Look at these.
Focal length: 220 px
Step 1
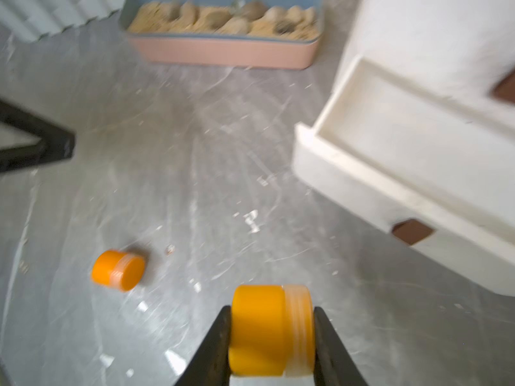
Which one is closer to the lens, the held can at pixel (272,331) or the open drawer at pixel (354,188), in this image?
The held can
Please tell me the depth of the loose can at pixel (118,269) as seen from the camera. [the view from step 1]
21.8 centimeters
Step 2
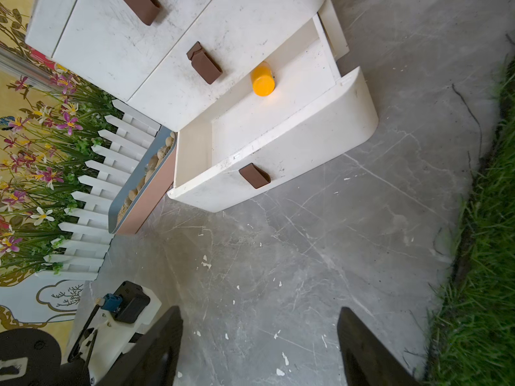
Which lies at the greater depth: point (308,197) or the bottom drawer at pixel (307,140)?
Point (308,197)
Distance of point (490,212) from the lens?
15.8 centimeters
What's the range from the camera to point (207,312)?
29.0 centimeters
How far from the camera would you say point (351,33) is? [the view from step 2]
29.8 centimeters
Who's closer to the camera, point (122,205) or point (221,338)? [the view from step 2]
Point (221,338)
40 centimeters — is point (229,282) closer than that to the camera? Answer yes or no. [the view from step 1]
Yes
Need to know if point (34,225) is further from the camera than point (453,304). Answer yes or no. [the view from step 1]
Yes
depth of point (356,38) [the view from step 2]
29.1 centimeters
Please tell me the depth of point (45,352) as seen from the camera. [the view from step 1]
22.3 centimeters
